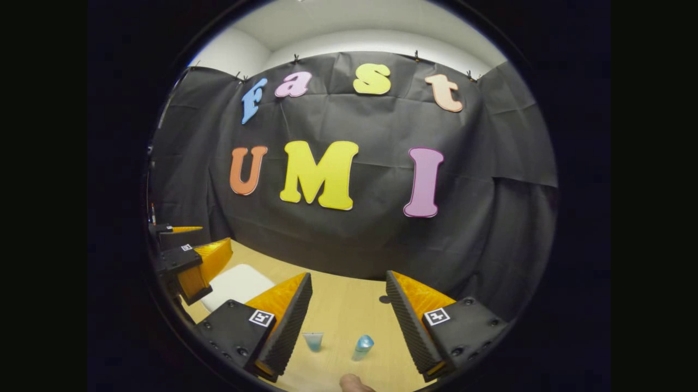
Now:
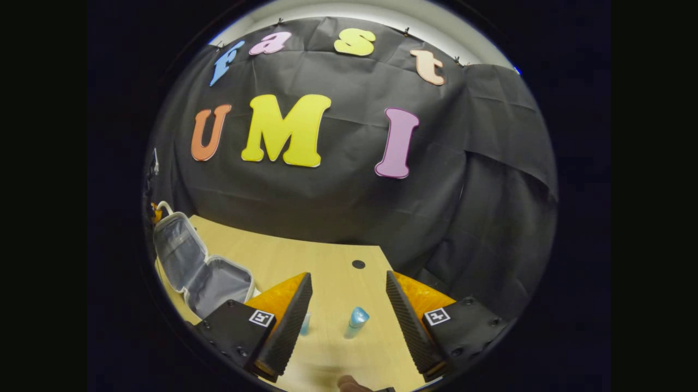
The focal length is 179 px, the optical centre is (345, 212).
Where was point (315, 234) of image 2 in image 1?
[348, 270]
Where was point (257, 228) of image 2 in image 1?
[295, 261]
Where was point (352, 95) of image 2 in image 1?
[378, 138]
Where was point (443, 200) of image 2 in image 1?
[474, 234]
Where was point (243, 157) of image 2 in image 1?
[282, 197]
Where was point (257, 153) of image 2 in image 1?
[294, 195]
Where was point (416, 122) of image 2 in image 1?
[441, 158]
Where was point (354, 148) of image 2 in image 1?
[382, 190]
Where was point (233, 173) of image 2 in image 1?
[273, 210]
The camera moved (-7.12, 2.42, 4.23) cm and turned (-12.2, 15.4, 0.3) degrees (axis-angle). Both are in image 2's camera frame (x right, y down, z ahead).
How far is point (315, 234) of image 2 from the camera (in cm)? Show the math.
In image 1: (348, 270)
Lens distortion: too large to triangulate
Estimated depth ≈ 77.6 cm
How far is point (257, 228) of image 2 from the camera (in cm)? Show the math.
In image 1: (295, 261)
Lens distortion: too large to triangulate
Estimated depth ≈ 73.5 cm
